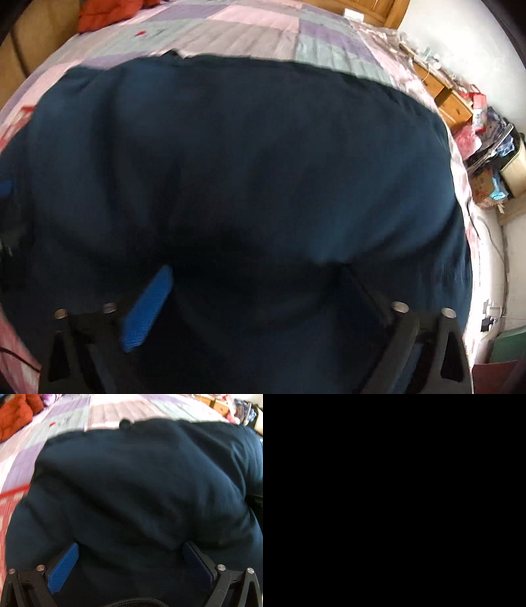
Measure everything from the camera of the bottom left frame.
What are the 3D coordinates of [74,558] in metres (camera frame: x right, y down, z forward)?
(-0.054, 0.052, 0.083)

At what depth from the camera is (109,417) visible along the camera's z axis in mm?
566

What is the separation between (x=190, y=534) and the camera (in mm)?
98

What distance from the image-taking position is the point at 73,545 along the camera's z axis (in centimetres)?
8.7

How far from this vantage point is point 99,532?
9.7 centimetres

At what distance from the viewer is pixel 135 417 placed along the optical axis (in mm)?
558

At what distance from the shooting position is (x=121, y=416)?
1.878 feet

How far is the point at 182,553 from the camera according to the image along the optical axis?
94mm

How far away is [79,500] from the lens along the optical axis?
100 millimetres

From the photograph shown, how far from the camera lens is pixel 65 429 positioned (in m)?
0.532
